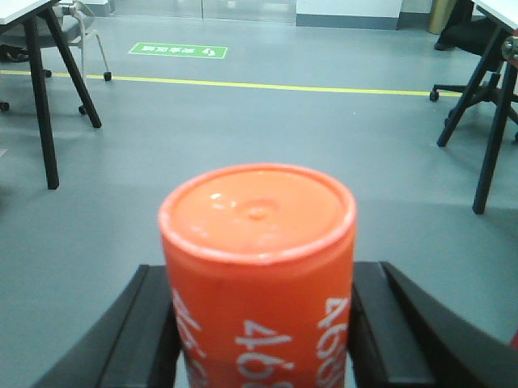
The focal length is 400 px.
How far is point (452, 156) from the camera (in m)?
2.022
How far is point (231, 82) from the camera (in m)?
2.699
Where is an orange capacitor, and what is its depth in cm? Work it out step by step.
Position in the image: (257, 236)
Edge pixels: (168, 275), (351, 275)
Span in pixels = 351 - 168 = 183 px
True span ≈ 3.8 cm
Distance = focal length · true span / span in pixels = 400 · 3.8 / 183 = 8.3 cm
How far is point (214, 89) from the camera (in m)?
2.608
